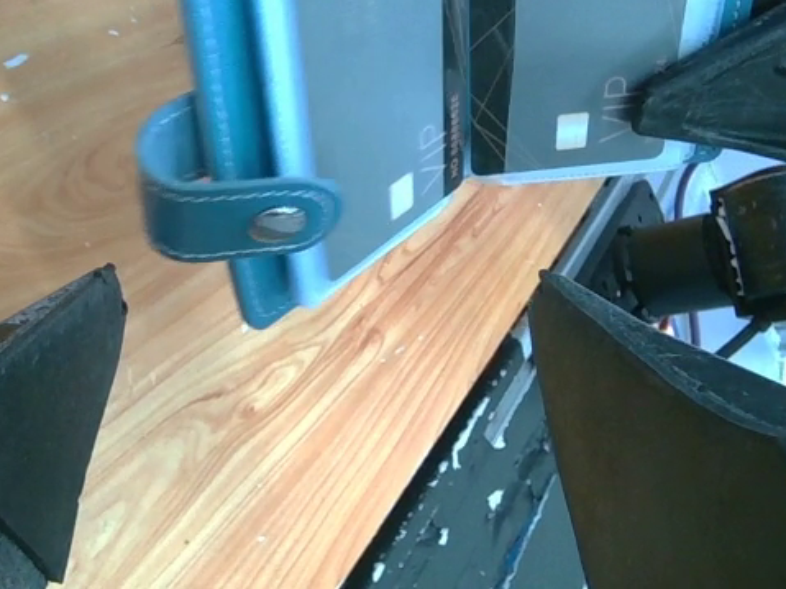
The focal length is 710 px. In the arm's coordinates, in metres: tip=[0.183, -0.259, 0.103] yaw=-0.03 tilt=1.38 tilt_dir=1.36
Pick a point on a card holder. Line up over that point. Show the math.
Card holder: at (232, 214)
Spot straight below the gripper: (263, 306)
Error right in the image ≈ -0.030 m
Error up in the image ≈ 0.005 m
Image right, in the arm's axes = (cos(yaw), sin(yaw)) = (cos(-0.03), sin(-0.03)) = (1.000, -0.030)
Image up, in the arm's axes = (-sin(yaw), cos(yaw)) = (0.030, 1.000)
Move = error right · image right + error up · image up = -0.030 · (1.000, -0.030) + 0.005 · (0.030, 1.000) = (-0.030, 0.006) m
Target = tip + move = (0.183, -0.259) + (-0.030, 0.006) = (0.153, -0.253) m
Distance to move = √((-0.030)² + 0.006²) = 0.031 m
Lined up already (within 0.02 m)? 0.031 ≥ 0.02, so no
